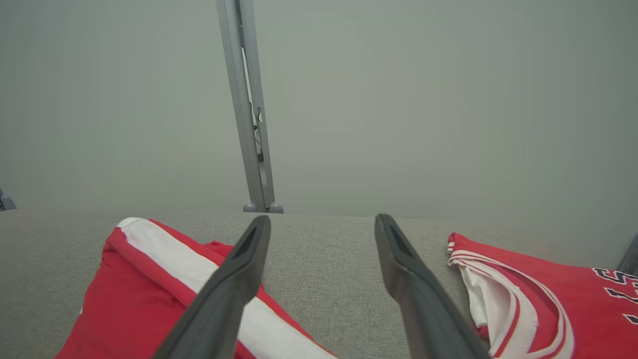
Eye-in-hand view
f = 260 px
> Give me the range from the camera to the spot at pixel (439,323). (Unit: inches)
2.3 inches
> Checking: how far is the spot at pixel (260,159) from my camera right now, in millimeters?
703 millimeters
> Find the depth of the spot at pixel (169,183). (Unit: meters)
0.755 meters
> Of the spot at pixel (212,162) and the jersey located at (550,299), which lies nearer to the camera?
The jersey located at (550,299)
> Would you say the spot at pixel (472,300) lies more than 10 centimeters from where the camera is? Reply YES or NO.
YES
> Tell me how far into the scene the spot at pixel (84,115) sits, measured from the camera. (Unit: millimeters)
710 millimeters
